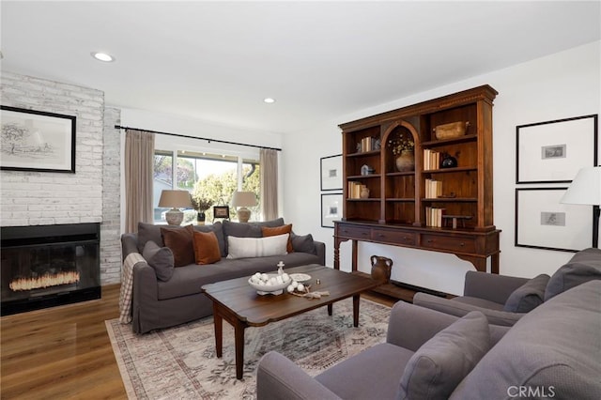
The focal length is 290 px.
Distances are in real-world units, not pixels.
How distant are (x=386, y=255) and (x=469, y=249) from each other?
1.37 m

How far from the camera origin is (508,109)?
2.91 m

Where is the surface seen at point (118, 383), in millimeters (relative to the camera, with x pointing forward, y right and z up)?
(1909, -1208, -1220)

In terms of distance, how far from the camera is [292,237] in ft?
13.6

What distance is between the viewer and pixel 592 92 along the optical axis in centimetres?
245

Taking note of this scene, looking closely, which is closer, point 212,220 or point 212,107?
point 212,107

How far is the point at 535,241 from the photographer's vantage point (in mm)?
2730

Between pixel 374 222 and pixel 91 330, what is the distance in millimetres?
3261

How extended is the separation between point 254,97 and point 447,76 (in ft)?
7.46

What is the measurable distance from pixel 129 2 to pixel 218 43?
68 centimetres

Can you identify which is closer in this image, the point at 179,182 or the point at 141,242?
the point at 141,242

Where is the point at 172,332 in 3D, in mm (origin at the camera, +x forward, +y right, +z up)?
(2635, -1176, -1219)

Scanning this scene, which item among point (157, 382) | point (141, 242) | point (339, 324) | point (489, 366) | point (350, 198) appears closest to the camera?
point (489, 366)

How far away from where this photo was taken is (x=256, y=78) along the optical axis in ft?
10.3

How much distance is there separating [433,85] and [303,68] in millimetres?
1604

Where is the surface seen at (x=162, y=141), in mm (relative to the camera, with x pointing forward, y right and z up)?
(4551, -2180, 930)

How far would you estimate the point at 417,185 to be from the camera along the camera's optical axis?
3.30 meters

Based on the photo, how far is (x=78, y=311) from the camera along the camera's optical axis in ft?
10.2

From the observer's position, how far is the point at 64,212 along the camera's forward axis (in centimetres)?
338

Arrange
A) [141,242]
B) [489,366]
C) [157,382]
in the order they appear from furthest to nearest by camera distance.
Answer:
[141,242], [157,382], [489,366]

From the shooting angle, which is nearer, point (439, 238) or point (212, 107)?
point (439, 238)

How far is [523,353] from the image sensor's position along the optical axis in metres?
0.61

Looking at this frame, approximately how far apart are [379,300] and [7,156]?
443 cm
